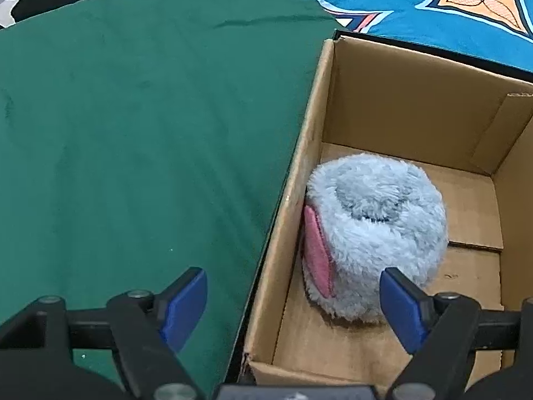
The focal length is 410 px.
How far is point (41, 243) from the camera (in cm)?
26.9
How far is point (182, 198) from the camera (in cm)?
29.8
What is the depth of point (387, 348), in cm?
21.8
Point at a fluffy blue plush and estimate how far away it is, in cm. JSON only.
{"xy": [380, 209], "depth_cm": 20.3}
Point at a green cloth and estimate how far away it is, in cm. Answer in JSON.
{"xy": [100, 147], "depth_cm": 32.6}
